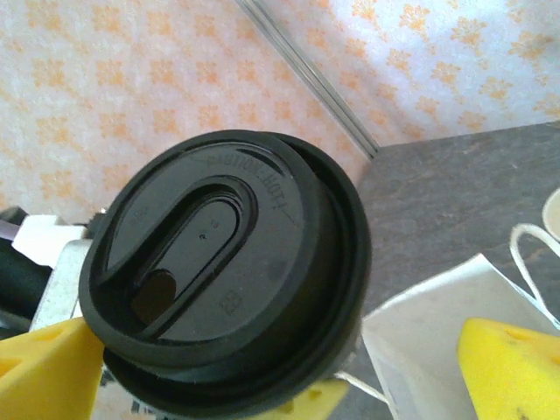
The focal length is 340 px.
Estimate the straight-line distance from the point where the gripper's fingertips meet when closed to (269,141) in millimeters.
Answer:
56

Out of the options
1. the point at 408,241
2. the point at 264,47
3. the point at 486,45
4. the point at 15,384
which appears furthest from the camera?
the point at 264,47

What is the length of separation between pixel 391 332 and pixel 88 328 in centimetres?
28.1

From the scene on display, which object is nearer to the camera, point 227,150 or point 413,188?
point 227,150

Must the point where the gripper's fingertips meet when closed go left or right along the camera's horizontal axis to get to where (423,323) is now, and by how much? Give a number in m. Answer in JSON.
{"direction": "right", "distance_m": 0.125}

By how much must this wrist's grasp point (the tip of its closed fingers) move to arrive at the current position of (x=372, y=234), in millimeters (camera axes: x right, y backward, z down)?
(196, -665, 24)

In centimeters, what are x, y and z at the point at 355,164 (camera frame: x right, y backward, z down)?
(20.1, -95.5, -11.8)

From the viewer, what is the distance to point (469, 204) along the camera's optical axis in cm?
62.5

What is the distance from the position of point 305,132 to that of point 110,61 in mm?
449

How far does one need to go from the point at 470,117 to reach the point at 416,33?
213mm

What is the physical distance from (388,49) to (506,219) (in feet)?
1.28

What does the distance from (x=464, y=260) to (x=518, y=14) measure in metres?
0.39

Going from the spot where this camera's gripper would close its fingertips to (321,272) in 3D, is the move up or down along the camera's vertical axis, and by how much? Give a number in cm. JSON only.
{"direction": "up", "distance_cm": 1.9}

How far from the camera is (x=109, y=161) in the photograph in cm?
62.2

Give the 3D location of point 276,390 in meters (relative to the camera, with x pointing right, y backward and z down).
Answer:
(-0.002, -0.082, 0.044)

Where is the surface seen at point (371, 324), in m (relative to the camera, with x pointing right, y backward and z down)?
(0.078, -0.304, 0.104)

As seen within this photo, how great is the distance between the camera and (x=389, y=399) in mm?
274

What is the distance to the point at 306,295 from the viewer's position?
0.262ft

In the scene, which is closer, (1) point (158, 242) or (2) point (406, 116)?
(1) point (158, 242)

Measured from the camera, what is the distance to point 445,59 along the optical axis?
0.63 metres

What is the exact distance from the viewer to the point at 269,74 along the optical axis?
79.7 centimetres

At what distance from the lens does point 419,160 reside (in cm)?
80.1

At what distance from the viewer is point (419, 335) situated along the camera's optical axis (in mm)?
315

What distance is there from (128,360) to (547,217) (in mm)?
366

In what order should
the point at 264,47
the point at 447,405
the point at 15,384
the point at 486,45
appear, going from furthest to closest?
the point at 264,47 > the point at 486,45 > the point at 447,405 > the point at 15,384

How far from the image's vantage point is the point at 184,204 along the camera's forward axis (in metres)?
0.10

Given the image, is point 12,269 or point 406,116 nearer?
point 12,269
